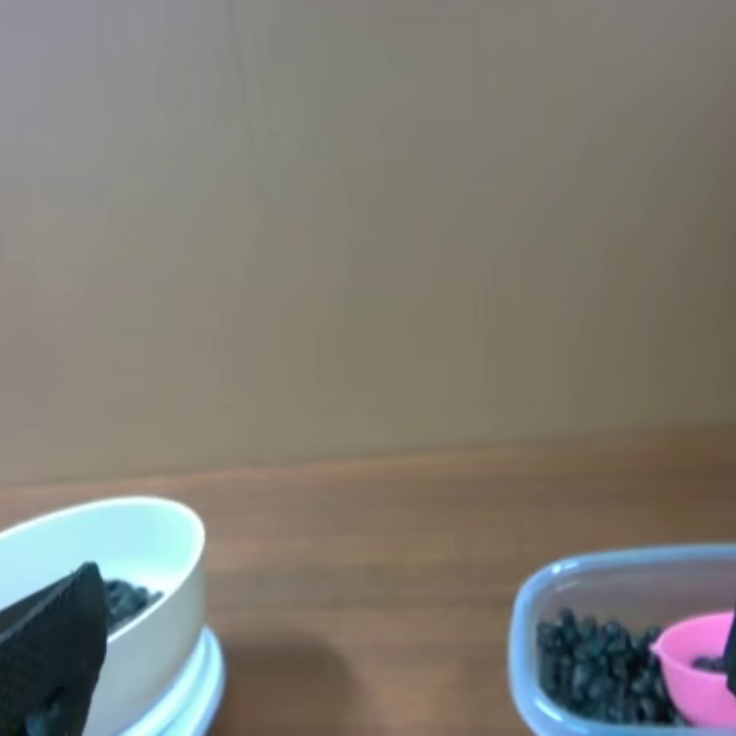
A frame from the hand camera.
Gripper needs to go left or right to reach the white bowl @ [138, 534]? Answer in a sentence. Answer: Relative to the end effector, the white bowl @ [138, 534] falls on the left.
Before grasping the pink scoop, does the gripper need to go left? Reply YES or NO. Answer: NO
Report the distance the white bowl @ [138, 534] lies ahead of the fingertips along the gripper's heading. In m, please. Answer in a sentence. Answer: The along-axis distance from the fingertips to the white bowl @ [138, 534] works out to 0.265 metres.
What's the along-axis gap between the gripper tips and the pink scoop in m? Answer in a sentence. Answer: Counting only the direction the gripper points, the pink scoop is ahead of the jaw tips by 0.167 metres.
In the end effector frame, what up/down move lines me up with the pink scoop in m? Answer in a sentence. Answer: Viewed through the wrist-mounted camera, the pink scoop is displaced vertically from the gripper's boresight by 0.185 metres down.
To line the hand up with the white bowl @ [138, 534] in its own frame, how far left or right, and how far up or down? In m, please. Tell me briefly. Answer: Move 0.187 metres left and 0.201 metres down.
